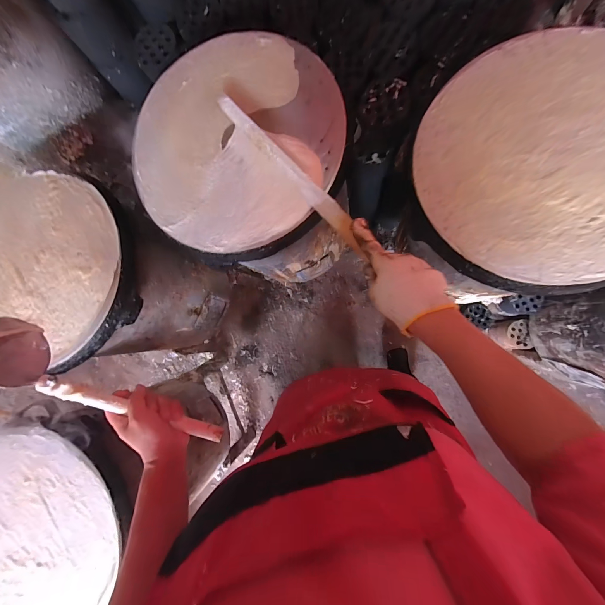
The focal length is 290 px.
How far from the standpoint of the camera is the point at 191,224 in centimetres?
51.0

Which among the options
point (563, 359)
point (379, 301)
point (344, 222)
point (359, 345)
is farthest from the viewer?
point (359, 345)

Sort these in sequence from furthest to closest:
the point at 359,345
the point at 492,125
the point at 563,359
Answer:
1. the point at 359,345
2. the point at 563,359
3. the point at 492,125

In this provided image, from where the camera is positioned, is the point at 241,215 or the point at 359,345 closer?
the point at 241,215

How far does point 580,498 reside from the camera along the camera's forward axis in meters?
0.222

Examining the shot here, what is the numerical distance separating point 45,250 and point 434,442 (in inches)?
27.66

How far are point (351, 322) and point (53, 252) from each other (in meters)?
1.022

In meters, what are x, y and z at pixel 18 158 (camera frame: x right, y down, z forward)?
(-0.699, -0.354, 0.715)

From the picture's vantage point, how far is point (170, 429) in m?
0.401

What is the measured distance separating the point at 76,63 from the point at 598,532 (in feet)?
3.633

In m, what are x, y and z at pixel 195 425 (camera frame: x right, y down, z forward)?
(-0.154, 0.177, 0.420)

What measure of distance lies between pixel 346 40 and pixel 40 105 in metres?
0.670

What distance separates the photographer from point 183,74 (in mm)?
538

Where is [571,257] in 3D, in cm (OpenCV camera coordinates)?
(39.4, -6.6, 42.6)

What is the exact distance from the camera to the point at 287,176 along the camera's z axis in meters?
0.463

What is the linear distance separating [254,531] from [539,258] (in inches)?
19.81

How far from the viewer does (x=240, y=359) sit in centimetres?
131.7

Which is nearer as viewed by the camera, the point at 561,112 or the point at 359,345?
the point at 561,112

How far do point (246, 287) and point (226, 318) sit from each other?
16.8 cm

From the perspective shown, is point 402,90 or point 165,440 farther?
point 402,90

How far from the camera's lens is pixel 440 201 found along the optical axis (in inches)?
18.40

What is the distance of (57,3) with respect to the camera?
546mm

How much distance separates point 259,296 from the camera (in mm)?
1317
